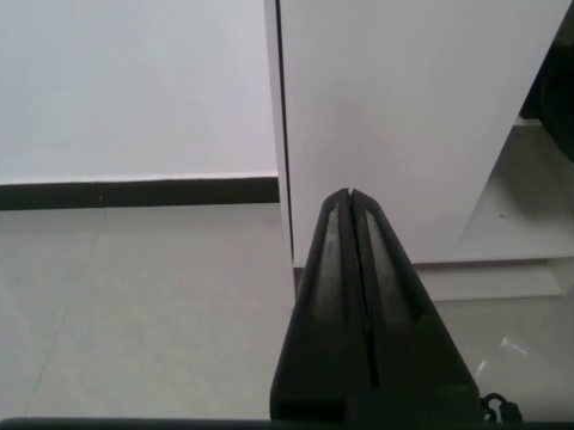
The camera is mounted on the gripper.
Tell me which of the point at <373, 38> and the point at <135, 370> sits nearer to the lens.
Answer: The point at <373, 38>.
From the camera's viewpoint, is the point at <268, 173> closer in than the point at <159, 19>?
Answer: No.
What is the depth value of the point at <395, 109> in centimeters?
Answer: Around 33.0 centimetres.
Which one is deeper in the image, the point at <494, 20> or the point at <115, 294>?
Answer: The point at <115, 294>.
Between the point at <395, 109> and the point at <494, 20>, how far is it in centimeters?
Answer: Around 9.6 centimetres.
